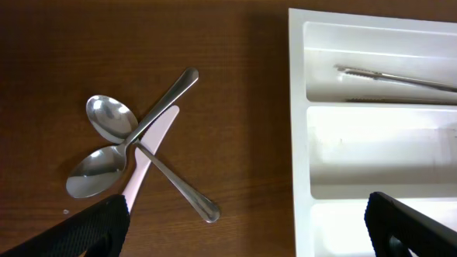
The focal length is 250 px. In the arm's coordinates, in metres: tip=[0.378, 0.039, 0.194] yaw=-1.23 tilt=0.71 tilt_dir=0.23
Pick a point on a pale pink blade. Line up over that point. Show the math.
Pale pink blade: at (151, 145)
Going straight down, the gripper lands at: (231, 190)
Error right in the image ≈ -0.093 m
Error up in the image ≈ 0.049 m
Image right, in the arm's axes = (cos(yaw), sin(yaw)) = (cos(-1.23), sin(-1.23)) = (0.334, -0.942)
Image up, in the arm's axes = (-sin(yaw), cos(yaw)) = (0.942, 0.334)
Move = error right × image right + error up × image up = -0.093 × (0.334, -0.942) + 0.049 × (0.942, 0.334) = (0.015, 0.104) m
Target = tip + move = (0.378, 0.039) + (0.015, 0.104) = (0.393, 0.143) m
Distance to move = √(0.015² + 0.104²) = 0.105 m
Lined up to begin with (within 0.02 m)? 0.105 ≥ 0.02, so no
